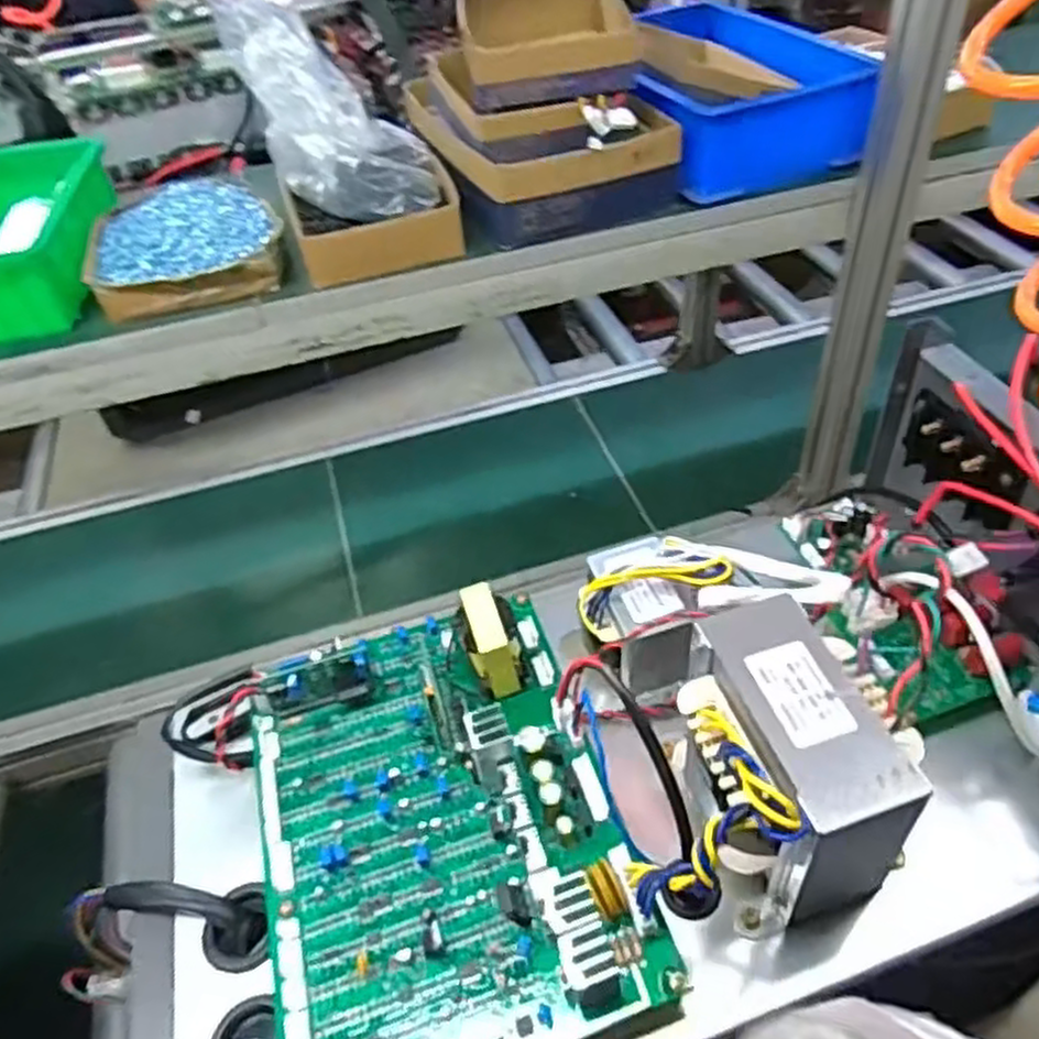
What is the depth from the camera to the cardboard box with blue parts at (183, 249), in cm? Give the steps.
Edges: (84, 267), (283, 225)
True size across the view ≈ 17.8 cm
Size in the image = √((283 - 84)² + (267 - 225)²) = 203 px
Focal length ≈ 820 px
Depth = focal length · true size / size in the image = 820 · 17.8 / 203 = 71.9 cm
